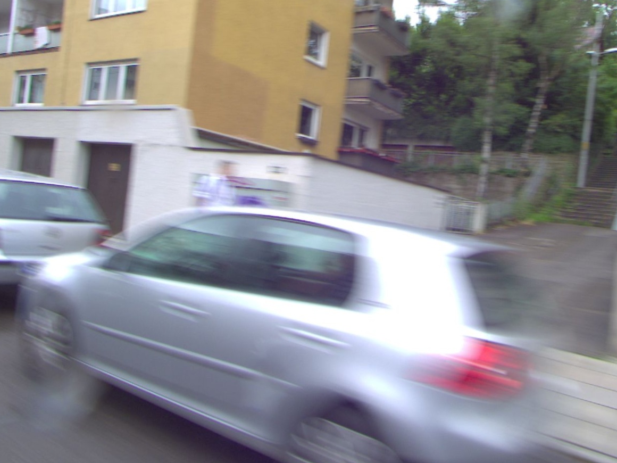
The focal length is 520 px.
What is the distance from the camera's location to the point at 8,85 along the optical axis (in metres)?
22.1

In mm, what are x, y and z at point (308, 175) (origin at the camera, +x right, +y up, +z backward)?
(11, 900, -8876)

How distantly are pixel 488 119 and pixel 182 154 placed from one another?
623 inches

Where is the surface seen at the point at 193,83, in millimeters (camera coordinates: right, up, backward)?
(-3272, 4122, -15493)

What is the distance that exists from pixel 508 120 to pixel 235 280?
2237 cm

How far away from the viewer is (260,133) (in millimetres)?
17885

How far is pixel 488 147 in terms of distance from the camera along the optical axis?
22.4 m

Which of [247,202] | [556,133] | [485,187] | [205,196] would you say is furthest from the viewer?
[556,133]

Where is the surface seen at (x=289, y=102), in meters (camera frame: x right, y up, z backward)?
(-0.64, 4.45, -18.81)

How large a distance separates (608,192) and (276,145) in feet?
45.9

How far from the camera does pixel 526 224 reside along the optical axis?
746 inches

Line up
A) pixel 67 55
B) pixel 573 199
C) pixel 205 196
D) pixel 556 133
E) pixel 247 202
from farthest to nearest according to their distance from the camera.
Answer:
1. pixel 556 133
2. pixel 573 199
3. pixel 67 55
4. pixel 247 202
5. pixel 205 196

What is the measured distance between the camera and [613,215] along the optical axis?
19.1 metres

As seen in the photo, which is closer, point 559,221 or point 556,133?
point 559,221

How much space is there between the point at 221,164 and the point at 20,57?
51.9 feet

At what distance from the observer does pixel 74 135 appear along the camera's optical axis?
13024 mm

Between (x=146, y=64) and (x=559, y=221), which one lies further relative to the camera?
(x=559, y=221)

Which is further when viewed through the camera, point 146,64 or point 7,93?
point 7,93

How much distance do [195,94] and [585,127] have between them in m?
19.1

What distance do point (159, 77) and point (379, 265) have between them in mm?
14950

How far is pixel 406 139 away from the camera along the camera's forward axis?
109 feet

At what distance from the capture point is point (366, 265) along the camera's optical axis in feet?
8.76

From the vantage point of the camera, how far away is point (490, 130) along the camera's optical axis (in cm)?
2229
